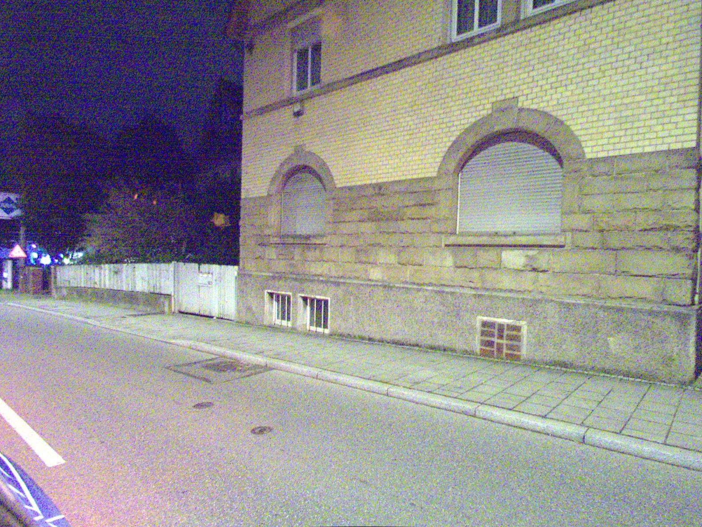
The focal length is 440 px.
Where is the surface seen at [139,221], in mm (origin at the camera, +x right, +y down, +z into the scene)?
(-7996, -1544, 16860)

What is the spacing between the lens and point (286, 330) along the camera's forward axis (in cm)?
958

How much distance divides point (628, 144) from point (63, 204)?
31.3m

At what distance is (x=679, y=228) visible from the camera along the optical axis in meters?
4.89

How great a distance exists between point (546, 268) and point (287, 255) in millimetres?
5589

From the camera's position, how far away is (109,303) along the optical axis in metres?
16.9

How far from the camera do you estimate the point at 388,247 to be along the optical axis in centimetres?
784

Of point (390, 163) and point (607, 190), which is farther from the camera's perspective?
point (390, 163)

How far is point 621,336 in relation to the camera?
527 centimetres

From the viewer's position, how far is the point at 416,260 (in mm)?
7389

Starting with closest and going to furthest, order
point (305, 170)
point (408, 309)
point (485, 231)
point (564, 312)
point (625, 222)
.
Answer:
point (625, 222) < point (564, 312) < point (485, 231) < point (408, 309) < point (305, 170)

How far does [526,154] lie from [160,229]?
15.9 meters

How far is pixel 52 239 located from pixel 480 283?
32.6m

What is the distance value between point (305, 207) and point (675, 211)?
6753mm

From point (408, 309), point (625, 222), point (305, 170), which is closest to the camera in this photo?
point (625, 222)

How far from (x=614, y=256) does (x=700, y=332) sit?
119 cm

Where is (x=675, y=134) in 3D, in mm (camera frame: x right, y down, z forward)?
(3723, -1444, 4895)

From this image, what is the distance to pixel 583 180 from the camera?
559 centimetres

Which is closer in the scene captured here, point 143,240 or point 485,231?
point 485,231

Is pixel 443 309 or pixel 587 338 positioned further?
pixel 443 309

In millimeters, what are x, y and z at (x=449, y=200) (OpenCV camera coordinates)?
(1571, -972, 6954)

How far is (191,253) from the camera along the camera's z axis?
61.4 ft

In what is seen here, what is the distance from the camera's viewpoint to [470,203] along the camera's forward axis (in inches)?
273
